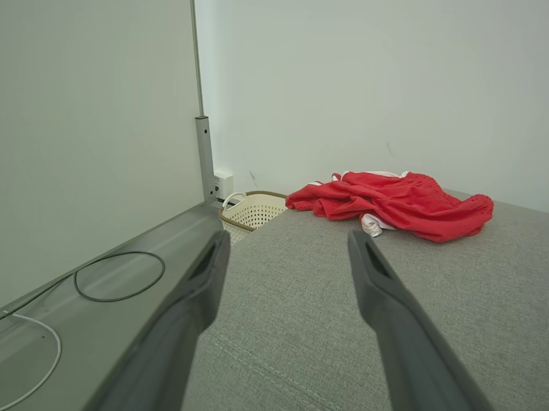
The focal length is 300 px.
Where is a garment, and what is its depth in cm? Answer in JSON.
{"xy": [395, 203], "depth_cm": 36.0}
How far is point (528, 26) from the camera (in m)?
0.517
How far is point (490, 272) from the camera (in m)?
0.302
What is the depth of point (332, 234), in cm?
38.8
